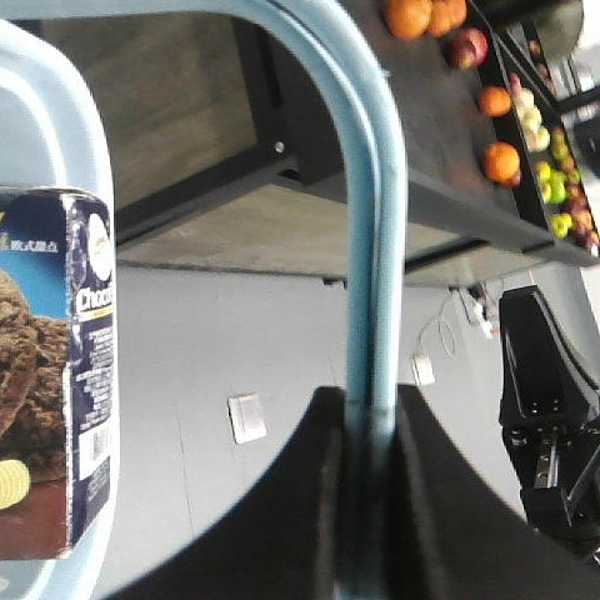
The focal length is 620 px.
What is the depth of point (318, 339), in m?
1.903
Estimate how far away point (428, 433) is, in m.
0.096
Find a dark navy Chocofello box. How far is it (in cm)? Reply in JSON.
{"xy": [50, 253], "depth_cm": 20.0}
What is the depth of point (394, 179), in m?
0.098
